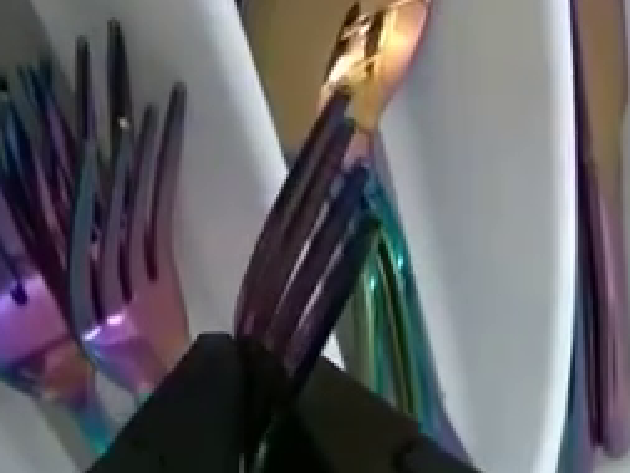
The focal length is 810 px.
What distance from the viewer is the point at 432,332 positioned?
20.4cm

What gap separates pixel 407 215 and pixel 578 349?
0.081m

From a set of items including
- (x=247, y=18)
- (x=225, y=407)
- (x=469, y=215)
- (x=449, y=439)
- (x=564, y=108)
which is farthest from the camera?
(x=449, y=439)

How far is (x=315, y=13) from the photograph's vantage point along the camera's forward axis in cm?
12.5

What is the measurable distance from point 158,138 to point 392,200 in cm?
6.7

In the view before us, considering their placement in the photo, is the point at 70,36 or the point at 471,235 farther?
the point at 471,235

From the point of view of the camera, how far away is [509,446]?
0.223 m

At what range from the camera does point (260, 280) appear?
0.100m

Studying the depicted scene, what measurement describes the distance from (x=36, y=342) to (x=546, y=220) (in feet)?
0.337

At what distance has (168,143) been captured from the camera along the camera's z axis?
0.127 m

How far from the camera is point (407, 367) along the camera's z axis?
19.1 cm

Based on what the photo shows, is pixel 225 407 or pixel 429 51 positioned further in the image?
pixel 429 51

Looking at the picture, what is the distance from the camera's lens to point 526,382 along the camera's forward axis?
206mm

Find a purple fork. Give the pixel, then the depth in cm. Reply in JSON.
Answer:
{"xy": [312, 242], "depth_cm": 9.6}

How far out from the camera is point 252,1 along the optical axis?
0.400 ft

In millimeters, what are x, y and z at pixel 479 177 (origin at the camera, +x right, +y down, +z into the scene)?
(33, -12, 175)

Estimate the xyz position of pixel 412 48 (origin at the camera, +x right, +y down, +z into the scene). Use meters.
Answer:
(0.016, -0.031, 0.140)
